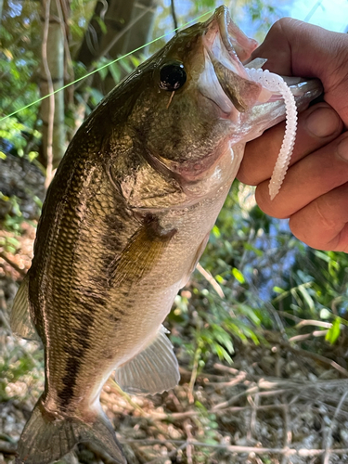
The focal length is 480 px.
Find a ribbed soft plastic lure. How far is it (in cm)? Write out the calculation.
Pixel: (290, 123)
Edge pixels: (273, 199), (274, 73)
Span in pixels = √((274 − 273)² + (199 − 73)²) = 126 px
Physical span ≈ 4.8 cm
Distance from the camera = focal length × physical span / span in pixels = 480 × 4.8 / 126 = 18.3 cm
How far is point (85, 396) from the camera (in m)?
0.275
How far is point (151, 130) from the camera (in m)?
0.197
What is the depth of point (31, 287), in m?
0.250
